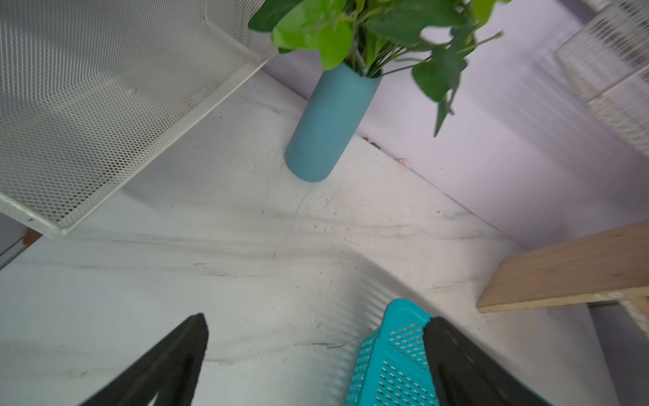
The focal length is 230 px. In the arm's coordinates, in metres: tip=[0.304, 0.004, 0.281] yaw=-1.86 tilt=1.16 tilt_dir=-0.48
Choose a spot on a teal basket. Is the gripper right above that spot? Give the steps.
Teal basket: pixel (390, 379)
Where the gripper would land: (238, 366)
Gap right in the picture ≈ 0.224 m
Gap up in the picture ≈ -0.010 m
Picture right, in the arm's axes = (cos(yaw), sin(yaw)) = (cos(-1.86), sin(-1.86)) = (-0.285, -0.958)
Picture up, in the arm's axes = (-sin(yaw), cos(yaw)) = (0.958, -0.285)
Move = gap right × picture right + gap up × picture up = 0.224 × (-0.285, -0.958) + (-0.010) × (0.958, -0.285) = (-0.073, -0.212) m
New position = tip + move = (0.304, 0.004) + (-0.073, -0.212) = (0.231, -0.208) m
Length of the move = √((-0.073)² + (-0.212)²) = 0.224 m
Lined up (within 0.02 m)? 0.224 ≥ 0.02, so no
